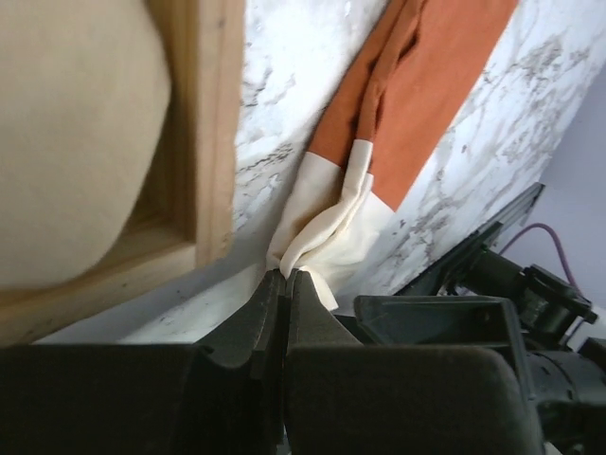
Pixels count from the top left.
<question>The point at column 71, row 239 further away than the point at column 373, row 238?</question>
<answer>no</answer>
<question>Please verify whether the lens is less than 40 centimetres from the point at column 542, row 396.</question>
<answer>yes</answer>
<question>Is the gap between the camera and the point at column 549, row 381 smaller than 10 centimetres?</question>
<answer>no</answer>
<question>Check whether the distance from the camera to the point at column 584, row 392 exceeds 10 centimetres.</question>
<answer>yes</answer>
